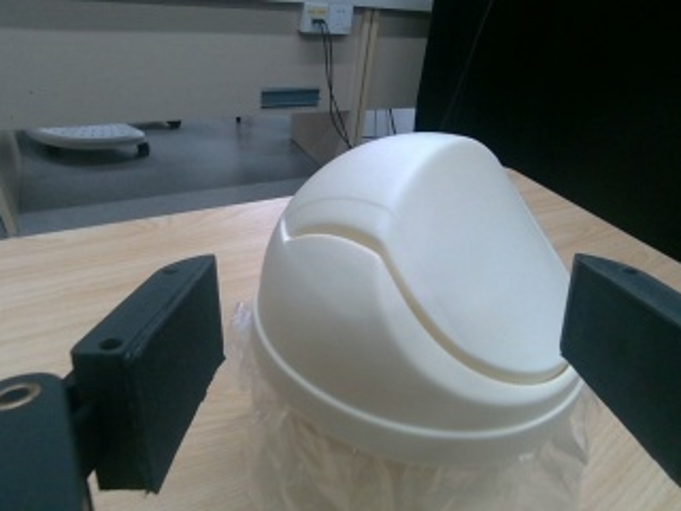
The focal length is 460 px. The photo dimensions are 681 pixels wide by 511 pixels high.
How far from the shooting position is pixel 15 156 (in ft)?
5.423

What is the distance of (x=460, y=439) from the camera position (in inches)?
5.50

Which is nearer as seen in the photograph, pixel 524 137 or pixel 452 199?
pixel 452 199

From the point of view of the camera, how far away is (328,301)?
0.142 metres

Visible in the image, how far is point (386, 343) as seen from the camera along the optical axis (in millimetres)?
134

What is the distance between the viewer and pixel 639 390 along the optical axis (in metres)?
0.077

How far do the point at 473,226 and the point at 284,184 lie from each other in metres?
1.744

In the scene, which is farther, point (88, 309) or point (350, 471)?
point (88, 309)

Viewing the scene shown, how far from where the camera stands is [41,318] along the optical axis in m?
0.344

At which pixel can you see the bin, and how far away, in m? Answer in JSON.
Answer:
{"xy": [416, 288], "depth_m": 0.136}

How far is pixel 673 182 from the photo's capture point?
3.651 feet

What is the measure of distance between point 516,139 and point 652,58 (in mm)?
493

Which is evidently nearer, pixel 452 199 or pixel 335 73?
pixel 452 199

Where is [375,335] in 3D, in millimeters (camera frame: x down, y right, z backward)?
(23, 10, -135)

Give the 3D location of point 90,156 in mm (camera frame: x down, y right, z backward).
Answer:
(-396, -999, -1850)

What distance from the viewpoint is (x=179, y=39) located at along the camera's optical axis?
1.333 metres

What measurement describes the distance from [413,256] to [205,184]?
1.745 metres

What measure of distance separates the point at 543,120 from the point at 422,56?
1.754ft
